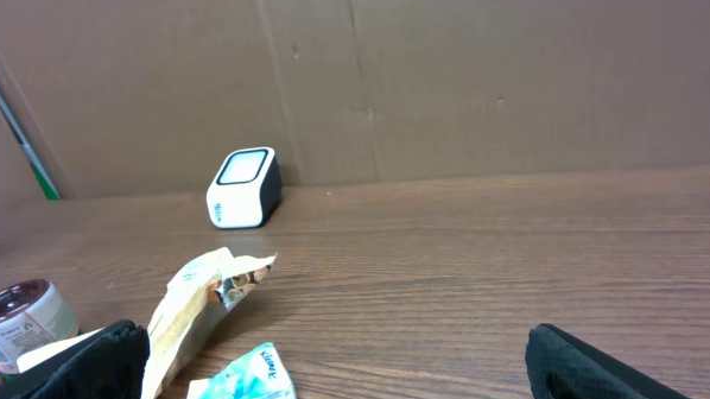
Now determine: the spot at <96, 147> or the spot at <172, 398>, which is farther from the camera? Reply in plain English. Out of the spot at <96, 147> and the spot at <172, 398>, the one further from the camera is the spot at <96, 147>.
Depth of the spot at <492, 100> from the viewer, in mm? Reply in plain English. The spot at <492, 100> appears at a camera distance of 555 mm.
Distance of the spot at <537, 244> from the lens, in mm? Reply in plain English. From where the picture was taken, the spot at <537, 244> is about 424 mm away.
The spot at <479, 154>: more than 240 mm from the lens or not? Return a boolean. true
Depth reading at the spot at <457, 118>, in mm? Reply in plain English. Looking through the camera, the spot at <457, 118> is about 578 mm away.
how far is it the spot at <297, 328> to the spot at <492, 100>
In mm, please. Reply in plain English. The real-world distance between the spot at <297, 328> and the spot at <492, 100> is approximately 410 mm.
